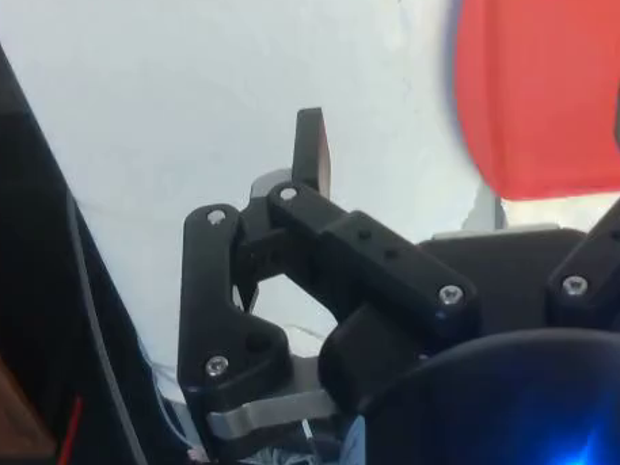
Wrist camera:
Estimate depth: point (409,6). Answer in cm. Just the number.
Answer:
59.0
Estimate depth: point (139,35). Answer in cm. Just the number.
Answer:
62.5
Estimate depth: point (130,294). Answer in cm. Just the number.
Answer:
85.9
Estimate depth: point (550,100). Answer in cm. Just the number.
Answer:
63.7
